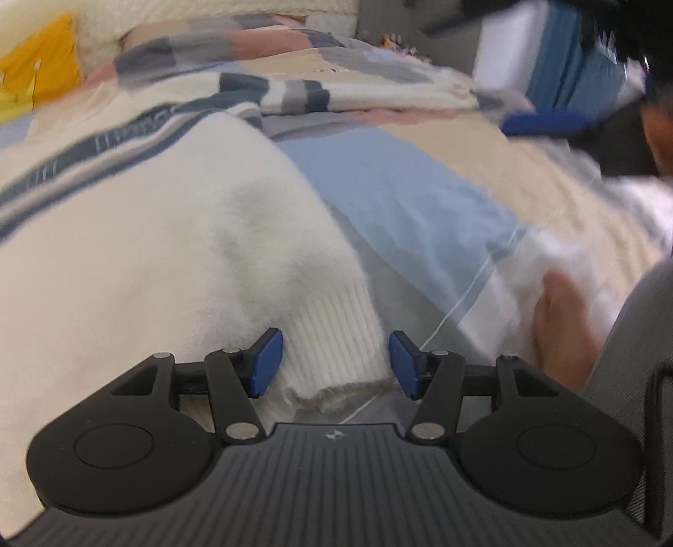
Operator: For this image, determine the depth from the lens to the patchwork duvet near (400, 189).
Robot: 27.2 cm or so.
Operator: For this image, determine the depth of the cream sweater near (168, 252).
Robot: 15.7 cm or so.
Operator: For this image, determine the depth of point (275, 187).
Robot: 18.2 cm or so.
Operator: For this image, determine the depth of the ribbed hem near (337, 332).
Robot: 14.0 cm or so.
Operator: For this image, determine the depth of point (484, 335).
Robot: 16.0 cm or so.
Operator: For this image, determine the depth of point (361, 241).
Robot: 21.5 cm or so.
